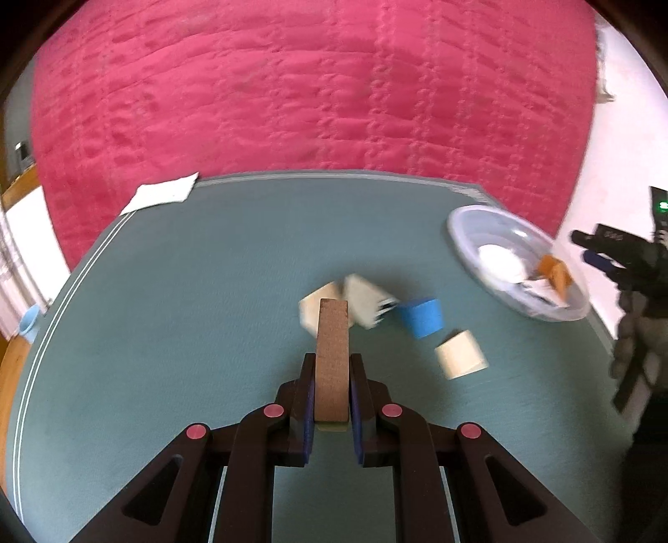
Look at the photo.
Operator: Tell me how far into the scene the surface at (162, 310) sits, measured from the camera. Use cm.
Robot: 20.0 cm
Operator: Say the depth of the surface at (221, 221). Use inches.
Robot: 12.4 in
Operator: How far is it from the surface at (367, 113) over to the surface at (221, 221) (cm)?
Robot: 35.2 cm
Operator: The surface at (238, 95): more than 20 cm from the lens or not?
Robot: Yes
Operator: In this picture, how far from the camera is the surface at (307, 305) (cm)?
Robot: 18.6 cm
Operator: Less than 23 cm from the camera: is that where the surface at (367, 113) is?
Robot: No
